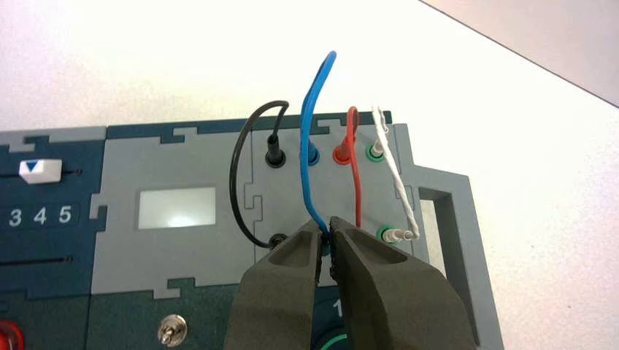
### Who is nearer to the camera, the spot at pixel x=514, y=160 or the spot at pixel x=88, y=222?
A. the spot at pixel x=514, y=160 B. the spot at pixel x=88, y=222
B

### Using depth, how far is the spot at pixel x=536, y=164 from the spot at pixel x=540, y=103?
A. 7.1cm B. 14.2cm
A

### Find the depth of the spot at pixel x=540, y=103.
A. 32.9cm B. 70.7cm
A

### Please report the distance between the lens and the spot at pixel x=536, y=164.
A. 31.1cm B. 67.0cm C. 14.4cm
A

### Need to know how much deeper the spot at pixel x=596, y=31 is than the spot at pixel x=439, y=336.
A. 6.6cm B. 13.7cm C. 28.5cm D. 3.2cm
C

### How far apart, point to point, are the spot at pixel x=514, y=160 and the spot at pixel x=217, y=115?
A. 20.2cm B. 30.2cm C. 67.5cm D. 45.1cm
B

